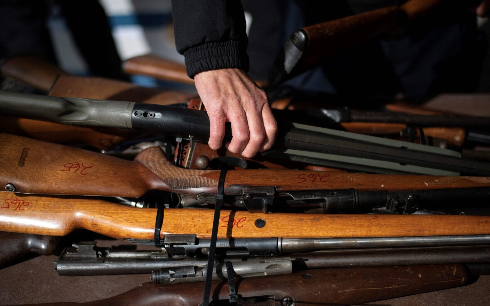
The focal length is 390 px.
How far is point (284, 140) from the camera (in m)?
0.574
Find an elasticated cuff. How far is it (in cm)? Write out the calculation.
Pixel: (215, 57)
Edges: (185, 60), (246, 54)
Apparent span = √((246 - 185)² + (60 - 54)²) = 61 px
Actual span ≈ 9.2 cm
Distance = focal length × actual span / apparent span = 390 × 9.2 / 61 = 58.8 cm
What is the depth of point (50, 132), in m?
0.633
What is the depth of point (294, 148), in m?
0.584
